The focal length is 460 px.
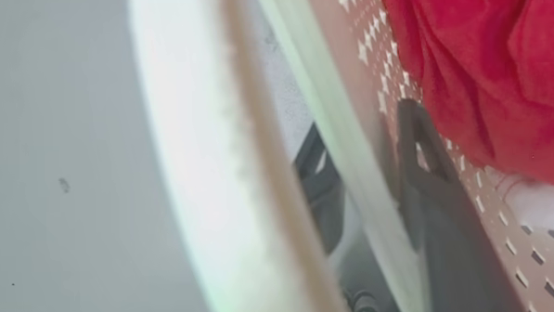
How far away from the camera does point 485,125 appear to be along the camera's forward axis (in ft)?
0.57

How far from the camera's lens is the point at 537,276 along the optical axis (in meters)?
0.17

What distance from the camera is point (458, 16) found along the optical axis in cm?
16.5

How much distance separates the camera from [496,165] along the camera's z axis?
0.18 metres

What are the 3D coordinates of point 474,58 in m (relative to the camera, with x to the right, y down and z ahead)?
(0.077, -0.037, 0.165)

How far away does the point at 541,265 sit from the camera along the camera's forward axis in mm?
177

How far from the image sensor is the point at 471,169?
0.19m

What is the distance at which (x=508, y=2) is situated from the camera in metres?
0.16

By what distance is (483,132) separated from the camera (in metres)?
0.18

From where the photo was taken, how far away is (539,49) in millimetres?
144
